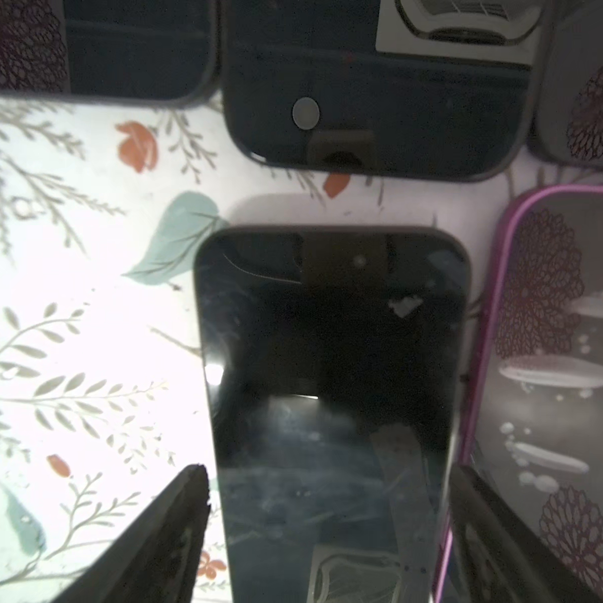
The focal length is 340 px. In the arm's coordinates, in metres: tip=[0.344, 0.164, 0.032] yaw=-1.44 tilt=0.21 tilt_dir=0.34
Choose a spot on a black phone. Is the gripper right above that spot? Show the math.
Black phone: pixel (330, 339)
Where the gripper would land: (326, 463)
Gap right in the picture ≈ 0.002 m
Gap up in the picture ≈ 0.038 m
Picture right, in the arm's axes = (cos(yaw), sin(yaw)) = (cos(-1.44), sin(-1.44)) = (0.130, -0.991)
Picture up, in the arm's axes = (-sin(yaw), cos(yaw)) = (0.991, 0.130)
Move = gap right * picture right + gap up * picture up = 0.002 * (0.130, -0.991) + 0.038 * (0.991, 0.130) = (0.038, 0.003) m
New position = tip + move = (0.344, 0.164) + (0.038, 0.003) = (0.382, 0.167) m
Length of the move = sqrt(0.038^2 + 0.003^2) = 0.038 m
Lined up (within 0.02 m)? 0.038 >= 0.02, so no
